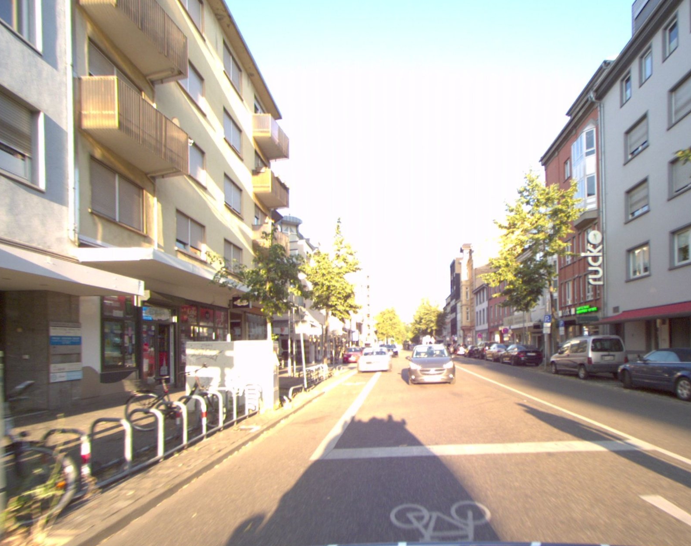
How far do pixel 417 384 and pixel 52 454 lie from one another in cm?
1131

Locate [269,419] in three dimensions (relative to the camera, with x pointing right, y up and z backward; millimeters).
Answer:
(-1646, -3293, -8745)

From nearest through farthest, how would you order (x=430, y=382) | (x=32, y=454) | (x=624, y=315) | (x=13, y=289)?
(x=32, y=454)
(x=13, y=289)
(x=430, y=382)
(x=624, y=315)

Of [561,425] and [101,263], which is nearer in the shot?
[561,425]

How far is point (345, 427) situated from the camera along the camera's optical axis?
25.1 ft

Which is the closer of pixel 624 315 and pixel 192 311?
pixel 192 311

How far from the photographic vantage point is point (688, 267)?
14633 millimetres

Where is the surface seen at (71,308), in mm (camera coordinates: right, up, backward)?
(-6462, -983, -10650)

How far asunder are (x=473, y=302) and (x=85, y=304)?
58.2 m

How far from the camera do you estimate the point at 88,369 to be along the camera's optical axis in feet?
35.7

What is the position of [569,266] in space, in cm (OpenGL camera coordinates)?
(1572, 50, -2605)

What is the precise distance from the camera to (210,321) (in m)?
17.4

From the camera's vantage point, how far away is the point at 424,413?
8783mm

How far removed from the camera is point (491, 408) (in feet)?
29.2

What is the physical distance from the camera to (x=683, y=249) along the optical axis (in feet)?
50.9

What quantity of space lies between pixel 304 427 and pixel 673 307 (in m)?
16.6

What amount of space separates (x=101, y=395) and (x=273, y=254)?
19.3 ft

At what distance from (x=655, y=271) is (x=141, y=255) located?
20213mm

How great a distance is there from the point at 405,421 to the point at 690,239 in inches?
611

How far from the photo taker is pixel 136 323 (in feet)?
42.4

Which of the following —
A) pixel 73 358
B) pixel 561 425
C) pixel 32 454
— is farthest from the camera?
pixel 73 358

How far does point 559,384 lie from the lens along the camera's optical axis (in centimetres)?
1336

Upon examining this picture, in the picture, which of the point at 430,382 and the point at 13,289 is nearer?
the point at 13,289
